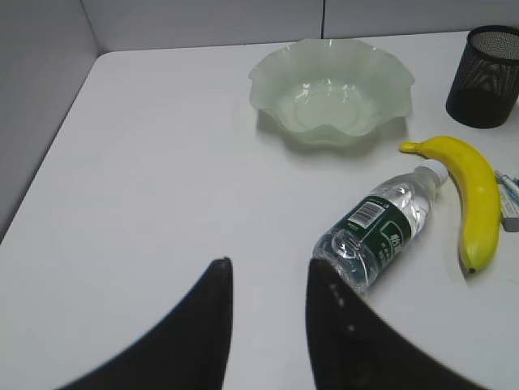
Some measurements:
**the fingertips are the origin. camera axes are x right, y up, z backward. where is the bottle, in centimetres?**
(8.7, -2.0, -22.7)

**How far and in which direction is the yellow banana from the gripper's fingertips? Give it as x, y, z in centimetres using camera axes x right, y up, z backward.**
(22.1, 4.6, -30.9)

